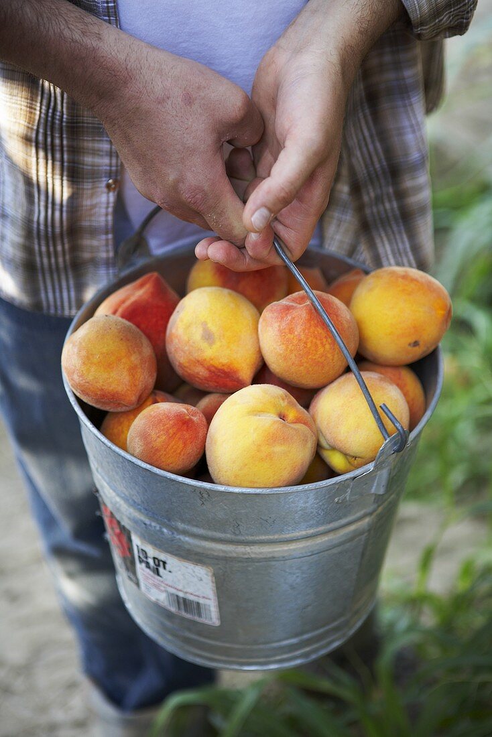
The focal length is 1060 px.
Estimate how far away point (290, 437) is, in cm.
76.7
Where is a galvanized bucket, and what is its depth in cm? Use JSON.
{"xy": [248, 537], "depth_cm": 76.3}
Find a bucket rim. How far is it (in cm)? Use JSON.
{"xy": [223, 487], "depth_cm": 71.9}
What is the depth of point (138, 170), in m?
0.81
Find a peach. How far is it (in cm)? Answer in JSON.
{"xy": [147, 317], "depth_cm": 86.3}
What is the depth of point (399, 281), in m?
0.85
